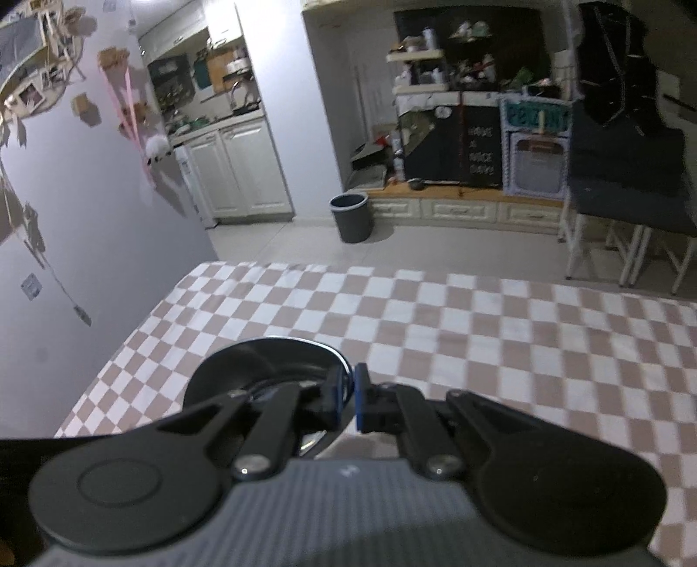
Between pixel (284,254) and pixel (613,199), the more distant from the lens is pixel (284,254).
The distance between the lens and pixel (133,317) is 0.89 m.
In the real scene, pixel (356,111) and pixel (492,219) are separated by 1.17 m, point to point.
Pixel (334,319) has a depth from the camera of 0.43 m.
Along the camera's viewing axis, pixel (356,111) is 1.99 m out.
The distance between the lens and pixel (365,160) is 2.08 m.
